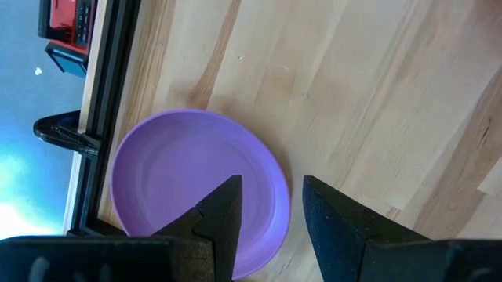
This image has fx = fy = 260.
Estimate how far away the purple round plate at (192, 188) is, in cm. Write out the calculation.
Real span ≈ 19.2 cm
Opposite edges: (117, 151), (288, 222)
Span in pixels = √((288 − 117)² + (222 − 151)²) = 185 px
Distance from the camera = focal length × real span / span in pixels = 260 × 19.2 / 185 = 27.0 cm
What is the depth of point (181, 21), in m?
0.245
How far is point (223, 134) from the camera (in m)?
0.261
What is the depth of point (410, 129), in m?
0.232
